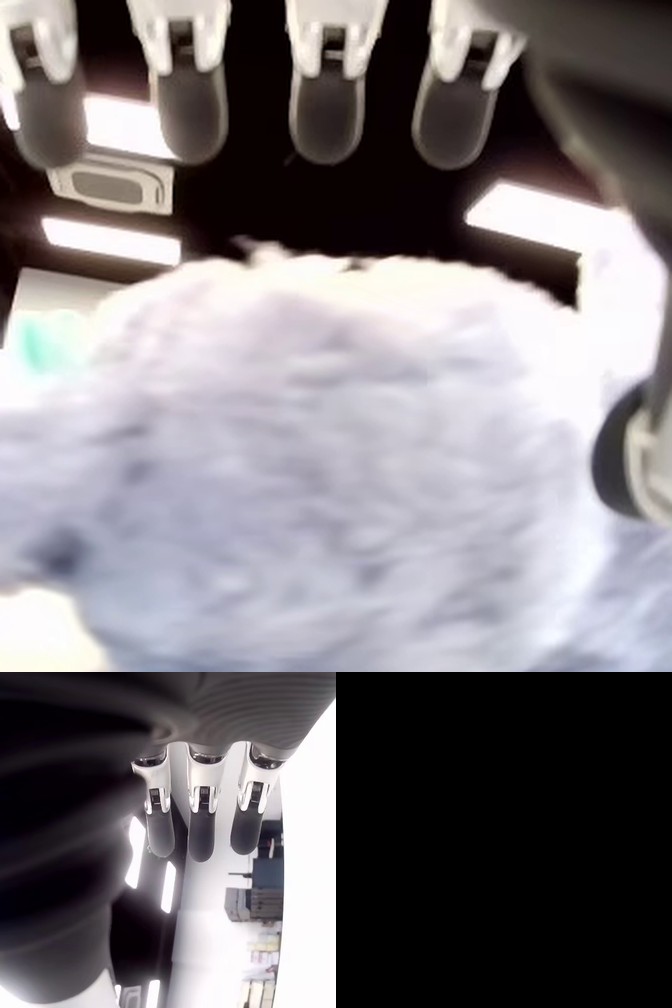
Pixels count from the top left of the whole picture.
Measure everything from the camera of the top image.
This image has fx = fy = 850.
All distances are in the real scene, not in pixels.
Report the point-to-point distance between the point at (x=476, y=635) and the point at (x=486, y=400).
around 3.7cm

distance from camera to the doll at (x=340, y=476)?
around 11.6cm

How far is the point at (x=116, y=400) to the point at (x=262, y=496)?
around 2.5cm

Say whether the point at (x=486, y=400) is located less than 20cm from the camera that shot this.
yes

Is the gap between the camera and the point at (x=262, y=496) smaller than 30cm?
yes

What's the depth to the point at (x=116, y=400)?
around 11.8cm

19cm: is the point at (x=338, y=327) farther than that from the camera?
no

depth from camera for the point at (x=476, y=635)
around 12.2cm

